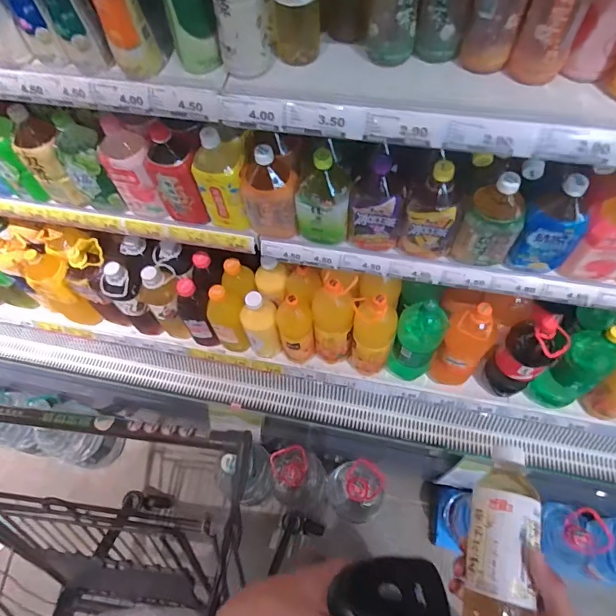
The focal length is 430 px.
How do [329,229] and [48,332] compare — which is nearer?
[329,229]

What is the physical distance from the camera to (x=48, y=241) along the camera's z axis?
1.072 m

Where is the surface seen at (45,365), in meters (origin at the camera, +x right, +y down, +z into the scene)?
(-0.854, 0.187, 1.417)

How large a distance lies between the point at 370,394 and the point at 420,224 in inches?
21.70

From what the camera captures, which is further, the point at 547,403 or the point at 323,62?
the point at 547,403

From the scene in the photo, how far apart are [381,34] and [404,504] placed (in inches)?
48.38

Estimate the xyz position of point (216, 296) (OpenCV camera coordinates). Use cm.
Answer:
(-21.4, -2.6, 101.2)

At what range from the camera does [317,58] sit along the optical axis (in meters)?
0.615

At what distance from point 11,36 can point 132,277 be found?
21.59 inches

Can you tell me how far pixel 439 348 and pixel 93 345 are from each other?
966mm

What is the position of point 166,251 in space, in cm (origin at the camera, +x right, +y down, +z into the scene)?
(-34.4, -13.8, 106.2)

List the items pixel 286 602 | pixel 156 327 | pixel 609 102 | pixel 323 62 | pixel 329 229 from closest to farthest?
pixel 286 602 < pixel 609 102 < pixel 323 62 < pixel 329 229 < pixel 156 327

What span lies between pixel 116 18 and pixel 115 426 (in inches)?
20.92

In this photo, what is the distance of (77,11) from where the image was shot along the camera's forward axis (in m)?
0.559

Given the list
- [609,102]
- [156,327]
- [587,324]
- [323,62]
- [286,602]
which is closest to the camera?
[286,602]

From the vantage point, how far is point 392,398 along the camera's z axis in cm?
112.8

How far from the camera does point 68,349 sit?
1.332 metres

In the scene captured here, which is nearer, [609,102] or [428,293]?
[609,102]

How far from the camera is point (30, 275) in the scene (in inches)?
42.20

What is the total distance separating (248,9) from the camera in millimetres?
525

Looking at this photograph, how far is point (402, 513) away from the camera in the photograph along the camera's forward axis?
1312mm

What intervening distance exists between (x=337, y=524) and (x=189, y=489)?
48.0cm

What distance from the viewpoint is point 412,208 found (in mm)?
722
